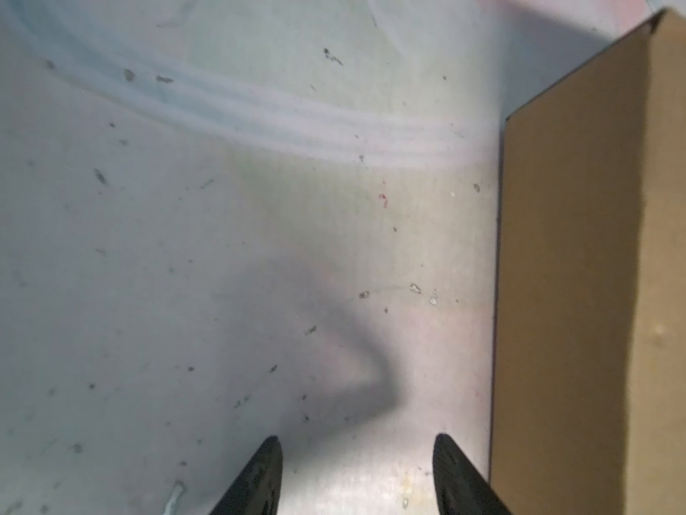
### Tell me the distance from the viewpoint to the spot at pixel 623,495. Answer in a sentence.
The picture puts the spot at pixel 623,495 at a depth of 68 millimeters.

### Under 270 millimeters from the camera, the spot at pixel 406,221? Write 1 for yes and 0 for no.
1

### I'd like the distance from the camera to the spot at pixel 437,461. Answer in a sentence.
The distance from the camera to the spot at pixel 437,461 is 82 millimeters.

